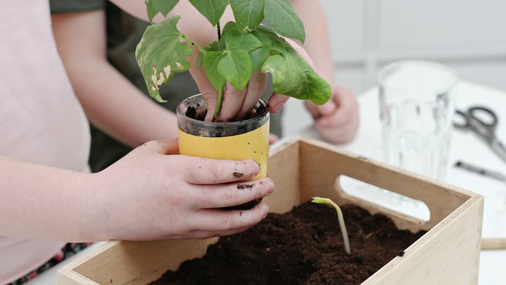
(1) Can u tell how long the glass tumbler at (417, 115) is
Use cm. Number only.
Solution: 12.4
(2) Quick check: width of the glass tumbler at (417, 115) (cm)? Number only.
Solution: 8.0
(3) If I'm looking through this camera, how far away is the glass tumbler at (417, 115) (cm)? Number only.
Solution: 82.8
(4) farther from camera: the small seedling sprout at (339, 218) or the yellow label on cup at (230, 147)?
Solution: small seedling sprout
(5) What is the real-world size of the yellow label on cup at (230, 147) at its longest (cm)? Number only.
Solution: 6.3
